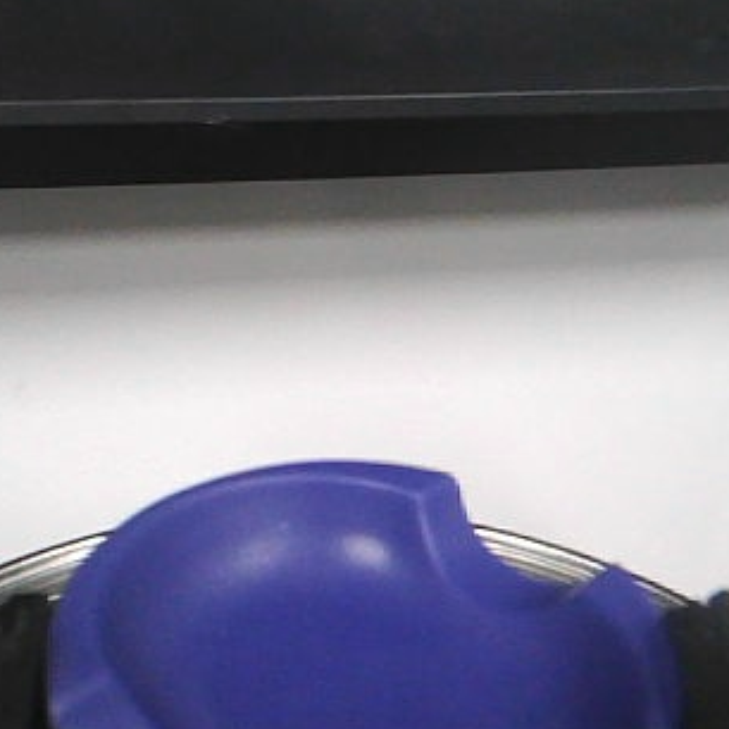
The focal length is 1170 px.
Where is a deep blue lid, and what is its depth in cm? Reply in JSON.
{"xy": [346, 718], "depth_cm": 11.3}
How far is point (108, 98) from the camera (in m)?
0.302
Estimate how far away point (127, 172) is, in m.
0.304
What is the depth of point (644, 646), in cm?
10.9
